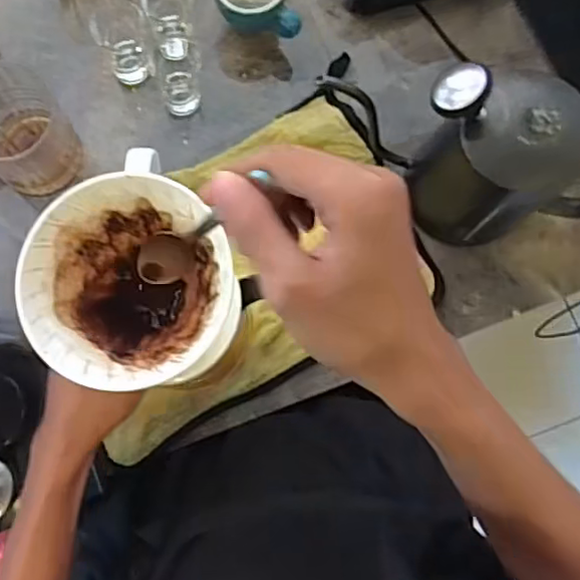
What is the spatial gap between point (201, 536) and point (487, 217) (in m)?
0.307

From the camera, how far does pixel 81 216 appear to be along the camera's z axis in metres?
0.326

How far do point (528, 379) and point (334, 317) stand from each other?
1572 millimetres

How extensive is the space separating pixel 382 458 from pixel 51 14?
51.1 cm

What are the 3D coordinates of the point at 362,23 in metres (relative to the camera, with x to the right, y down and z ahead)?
(0.066, -0.252, 0.581)

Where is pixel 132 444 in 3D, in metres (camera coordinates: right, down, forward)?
(-0.130, 0.126, 0.489)

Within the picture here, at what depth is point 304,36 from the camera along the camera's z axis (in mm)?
581

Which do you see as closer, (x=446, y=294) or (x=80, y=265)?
(x=80, y=265)

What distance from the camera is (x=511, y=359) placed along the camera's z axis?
170.9 centimetres

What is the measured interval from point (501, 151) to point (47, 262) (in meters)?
0.304

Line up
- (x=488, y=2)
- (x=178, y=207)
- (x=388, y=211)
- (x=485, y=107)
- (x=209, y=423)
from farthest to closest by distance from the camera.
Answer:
(x=488, y=2) > (x=209, y=423) > (x=485, y=107) > (x=178, y=207) > (x=388, y=211)

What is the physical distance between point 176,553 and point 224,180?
22.8cm

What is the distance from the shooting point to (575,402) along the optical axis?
5.249 feet

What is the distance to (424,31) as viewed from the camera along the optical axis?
0.571 metres

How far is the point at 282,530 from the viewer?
0.347 m

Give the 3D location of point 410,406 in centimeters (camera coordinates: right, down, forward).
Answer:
(5.1, 5.1, 27.5)

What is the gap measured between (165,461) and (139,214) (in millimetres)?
231

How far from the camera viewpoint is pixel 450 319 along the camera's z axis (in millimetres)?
538

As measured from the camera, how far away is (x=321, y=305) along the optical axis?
24.9 cm

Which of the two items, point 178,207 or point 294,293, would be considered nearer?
point 294,293

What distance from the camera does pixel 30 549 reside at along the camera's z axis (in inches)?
13.57

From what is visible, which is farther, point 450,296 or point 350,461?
point 450,296

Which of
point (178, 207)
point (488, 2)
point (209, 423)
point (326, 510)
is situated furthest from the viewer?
point (488, 2)
